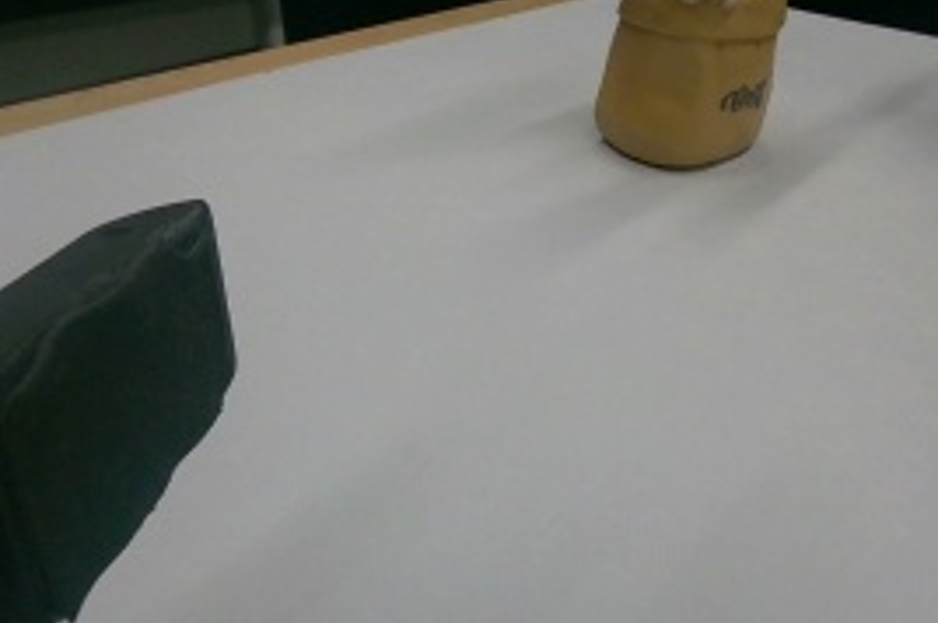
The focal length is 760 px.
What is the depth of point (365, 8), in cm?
215.4
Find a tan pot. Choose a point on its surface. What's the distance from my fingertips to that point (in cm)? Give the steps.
Where the fingertips would meet: pixel (617, 272), depth ≈ 11.2 cm
Tan pot: pixel (691, 57), depth ≈ 32.6 cm
Forward = object depth − fingertip depth = 32.6 − 11.2 = 21.4 cm
Right of the fingertips ≈ 5.1 cm
Down from the fingertips ≈ -8.8 cm
Straight-line distance = √(forward² + right² + down²) = √(21.4² + 5.1² + (-8.8)²) = 23.7 cm
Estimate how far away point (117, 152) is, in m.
0.345
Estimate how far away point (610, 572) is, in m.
0.169
